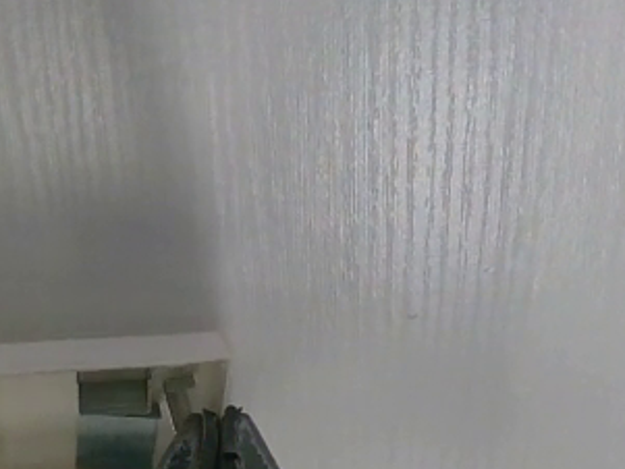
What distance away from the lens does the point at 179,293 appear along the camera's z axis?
14.8 cm

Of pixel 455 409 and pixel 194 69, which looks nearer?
pixel 194 69

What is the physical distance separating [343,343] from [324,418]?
1.6 centimetres

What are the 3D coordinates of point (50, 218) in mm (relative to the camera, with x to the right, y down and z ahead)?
(-47, -3, 143)

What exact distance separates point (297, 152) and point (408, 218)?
0.077ft

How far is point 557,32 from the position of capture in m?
0.147

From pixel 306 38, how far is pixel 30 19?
0.151 feet

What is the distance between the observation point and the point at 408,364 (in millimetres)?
157

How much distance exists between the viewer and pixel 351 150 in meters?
0.147

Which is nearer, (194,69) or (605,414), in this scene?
(194,69)

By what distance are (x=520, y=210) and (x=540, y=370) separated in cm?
3.2

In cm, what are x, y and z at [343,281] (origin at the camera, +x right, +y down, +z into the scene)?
(0.6, 0.9, 15.2)

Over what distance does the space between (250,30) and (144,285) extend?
48 millimetres

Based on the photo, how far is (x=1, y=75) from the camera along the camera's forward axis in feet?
0.448

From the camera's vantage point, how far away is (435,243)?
0.152m

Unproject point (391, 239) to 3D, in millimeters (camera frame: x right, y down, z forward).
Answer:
(14, 1, 151)

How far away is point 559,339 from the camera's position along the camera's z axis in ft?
0.523

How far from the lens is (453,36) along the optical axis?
0.145 m

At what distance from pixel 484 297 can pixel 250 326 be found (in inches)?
1.75

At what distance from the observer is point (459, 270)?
15.4 cm
